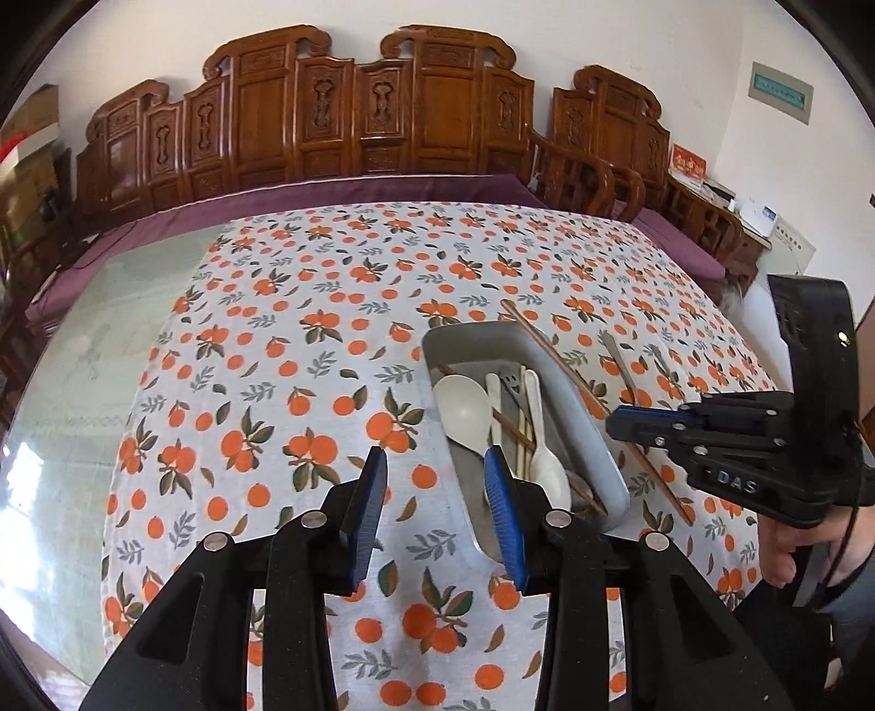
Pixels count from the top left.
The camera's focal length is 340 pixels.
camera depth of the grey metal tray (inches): 10
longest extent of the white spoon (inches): 3
